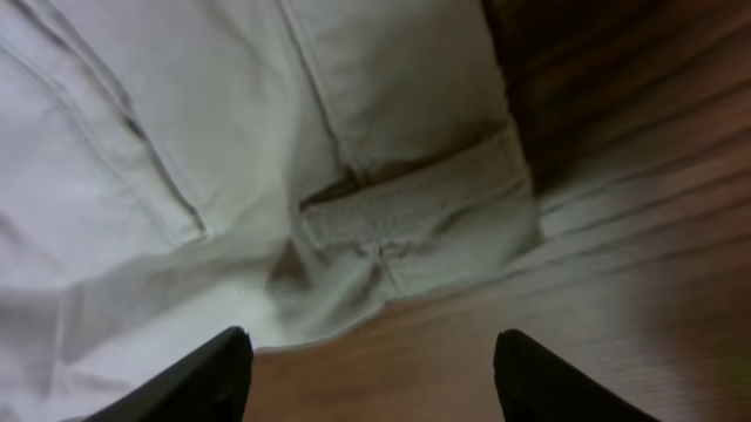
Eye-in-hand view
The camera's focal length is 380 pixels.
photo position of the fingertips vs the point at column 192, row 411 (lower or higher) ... higher
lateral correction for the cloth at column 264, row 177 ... left
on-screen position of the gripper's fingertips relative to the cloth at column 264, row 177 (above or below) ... below
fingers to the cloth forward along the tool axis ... 1.1 inches
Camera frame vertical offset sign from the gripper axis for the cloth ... up
